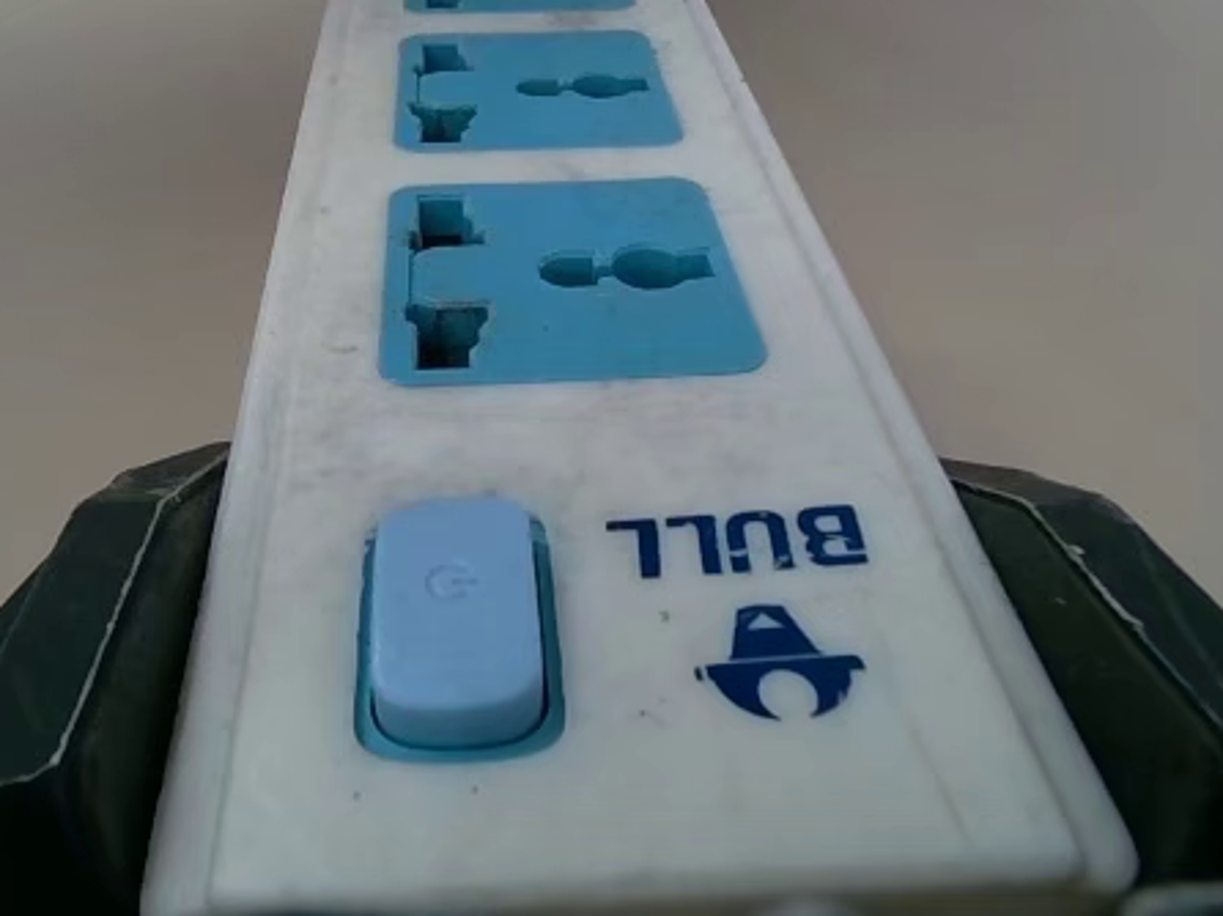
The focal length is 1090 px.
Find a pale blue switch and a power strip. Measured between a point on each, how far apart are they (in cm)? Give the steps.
Pale blue switch: pixel (456, 637), depth ≈ 6.7 cm
Power strip: pixel (585, 467), depth ≈ 8.1 cm
Offset in the image plane ≈ 1.3 cm
Depth offset = 8.1 - 6.7 = 1.4 cm
Total distance = √(offset in the image plane² + depth offset²) = √(1.3² + 1.4²) = 1.9 cm
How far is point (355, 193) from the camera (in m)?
0.117
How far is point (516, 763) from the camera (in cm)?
6.4
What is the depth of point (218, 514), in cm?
8.0
